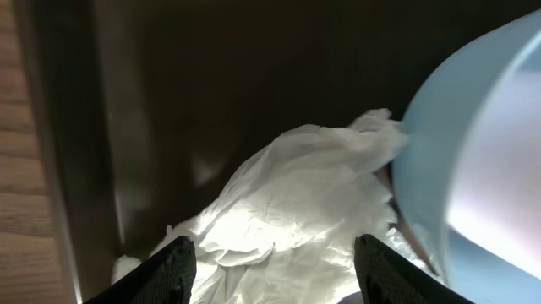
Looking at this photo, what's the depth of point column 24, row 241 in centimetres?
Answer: 11.1
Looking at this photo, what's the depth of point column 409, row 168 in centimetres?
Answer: 9.1
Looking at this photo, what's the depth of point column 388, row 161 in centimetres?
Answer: 10.7
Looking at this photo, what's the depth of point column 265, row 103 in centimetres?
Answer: 10.8
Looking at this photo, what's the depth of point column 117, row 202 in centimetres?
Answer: 11.1
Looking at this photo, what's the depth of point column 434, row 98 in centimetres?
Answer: 8.8
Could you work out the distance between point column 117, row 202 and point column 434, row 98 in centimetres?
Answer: 12.3
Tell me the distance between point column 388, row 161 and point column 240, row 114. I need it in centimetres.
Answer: 6.0
